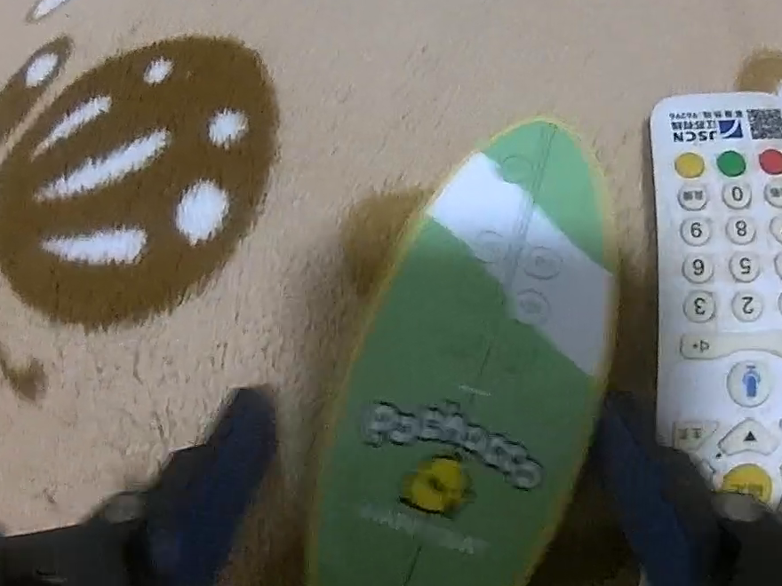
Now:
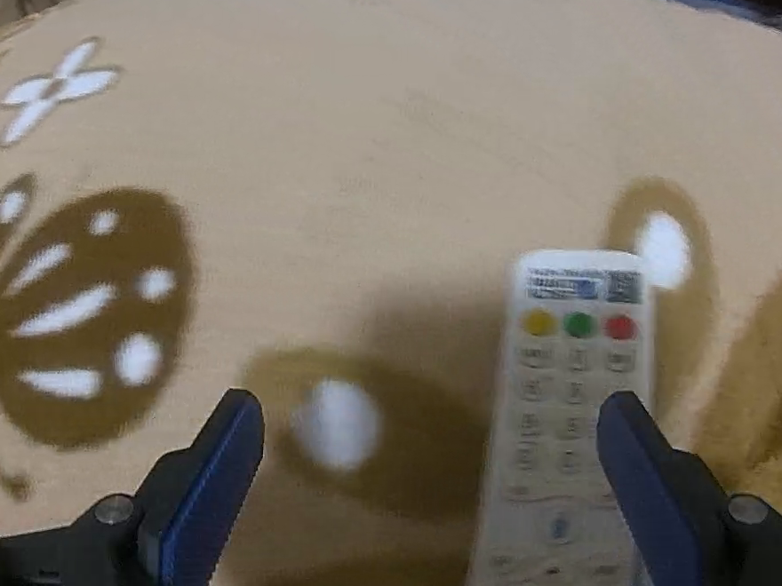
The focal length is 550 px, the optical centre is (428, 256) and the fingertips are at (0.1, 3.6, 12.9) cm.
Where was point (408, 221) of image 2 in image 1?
[524, 69]
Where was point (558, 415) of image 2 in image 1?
[728, 257]
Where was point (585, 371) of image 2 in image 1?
[746, 208]
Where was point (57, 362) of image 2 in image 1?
[92, 224]
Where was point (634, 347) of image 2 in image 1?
out of view
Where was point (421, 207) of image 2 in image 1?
[537, 57]
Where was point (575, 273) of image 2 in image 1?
[717, 114]
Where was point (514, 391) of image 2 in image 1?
[674, 236]
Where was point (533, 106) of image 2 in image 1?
out of view
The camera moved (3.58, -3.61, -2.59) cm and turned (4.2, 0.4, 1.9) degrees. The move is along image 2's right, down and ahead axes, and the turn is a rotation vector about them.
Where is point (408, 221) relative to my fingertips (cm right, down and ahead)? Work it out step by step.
Same point in image 1: (524, 69)
Lens distortion: too large to triangulate
Estimated depth ≈ 19.3 cm
Right of the camera = (x - centre x) · depth / focal length = (408 - 428) · 19.3 / 550 = -0.7 cm
Down from the camera = (y - centre y) · depth / focal length = (221 - 256) · 19.3 / 550 = -1.2 cm
Offset = (right, down, depth) - fingertips = (-0.7, -1.2, 19.3) - (0.1, 3.6, 12.9) = (-0.8, -4.8, 6.4) cm
Between the fingers? no
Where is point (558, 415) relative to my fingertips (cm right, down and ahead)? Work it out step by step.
Same point in image 1: (728, 257)
Lens distortion: too large to triangulate
Estimated depth ≈ 13.7 cm
Right of the camera ≈ 3.4 cm
Down from the camera ≈ 4.2 cm
Offset = (right, down, depth) - fingertips = (3.4, 4.2, 13.7) - (0.1, 3.6, 12.9) = (3.3, 0.6, 0.8) cm
Between the fingers? maybe
